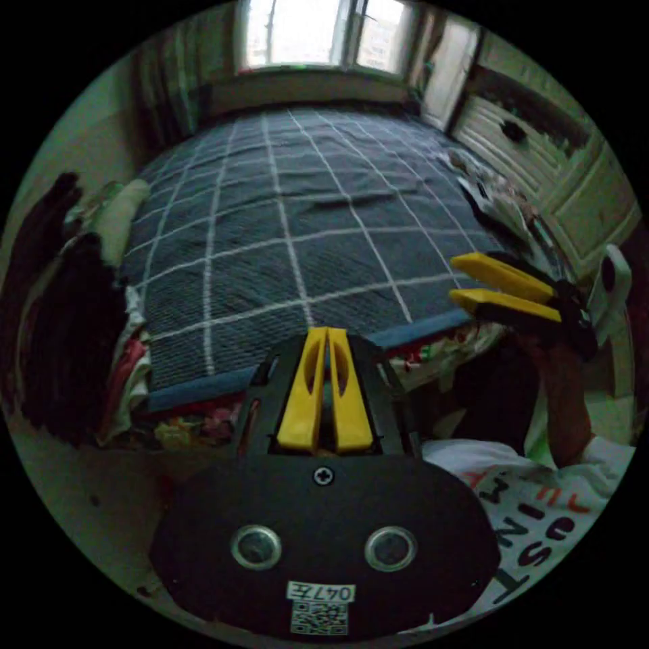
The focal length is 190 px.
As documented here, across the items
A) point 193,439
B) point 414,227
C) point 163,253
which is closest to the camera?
point 193,439

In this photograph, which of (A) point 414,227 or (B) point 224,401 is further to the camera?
(A) point 414,227

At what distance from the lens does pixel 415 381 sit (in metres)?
0.374

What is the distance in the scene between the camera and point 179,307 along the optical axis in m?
0.352

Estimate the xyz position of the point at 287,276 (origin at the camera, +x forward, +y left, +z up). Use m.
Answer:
(0.393, 0.084, 0.114)

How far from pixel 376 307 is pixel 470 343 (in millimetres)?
277

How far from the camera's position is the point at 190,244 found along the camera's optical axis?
0.411 m

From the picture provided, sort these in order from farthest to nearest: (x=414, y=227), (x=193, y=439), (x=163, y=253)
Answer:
1. (x=414, y=227)
2. (x=163, y=253)
3. (x=193, y=439)

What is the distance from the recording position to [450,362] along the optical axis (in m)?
0.398

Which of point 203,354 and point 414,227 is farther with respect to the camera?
point 414,227

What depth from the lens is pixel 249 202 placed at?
18.42 inches

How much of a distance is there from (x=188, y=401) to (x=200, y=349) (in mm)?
105

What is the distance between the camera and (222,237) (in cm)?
42.3

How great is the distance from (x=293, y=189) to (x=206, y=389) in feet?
1.960

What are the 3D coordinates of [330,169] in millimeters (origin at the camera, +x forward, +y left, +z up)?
(567, -14, 603)

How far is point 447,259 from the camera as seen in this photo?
18.67 inches

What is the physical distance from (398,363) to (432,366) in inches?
3.78

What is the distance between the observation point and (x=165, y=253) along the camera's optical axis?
15.63 inches

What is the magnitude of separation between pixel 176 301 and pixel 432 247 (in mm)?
692

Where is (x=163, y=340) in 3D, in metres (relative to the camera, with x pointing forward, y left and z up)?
(0.325, 0.356, -0.022)

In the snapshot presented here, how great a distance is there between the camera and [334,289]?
39.6 centimetres

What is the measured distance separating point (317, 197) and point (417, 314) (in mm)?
443
